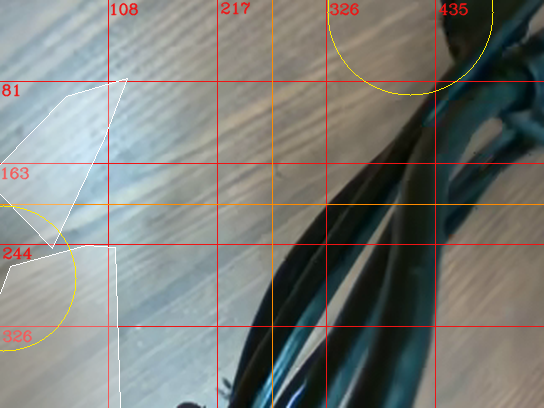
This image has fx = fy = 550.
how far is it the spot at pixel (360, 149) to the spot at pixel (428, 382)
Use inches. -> ~7.5 inches
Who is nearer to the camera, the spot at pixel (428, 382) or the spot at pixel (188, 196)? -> the spot at pixel (188, 196)
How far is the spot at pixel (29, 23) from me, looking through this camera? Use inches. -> ~13.0 inches
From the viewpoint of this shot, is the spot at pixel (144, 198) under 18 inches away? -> yes
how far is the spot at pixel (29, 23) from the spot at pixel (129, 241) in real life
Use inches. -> ~5.8 inches
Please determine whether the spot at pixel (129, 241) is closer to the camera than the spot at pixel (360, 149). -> yes
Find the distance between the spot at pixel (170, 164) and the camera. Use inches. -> ~14.1 inches
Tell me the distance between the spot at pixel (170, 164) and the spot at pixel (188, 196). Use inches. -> ~1.0 inches
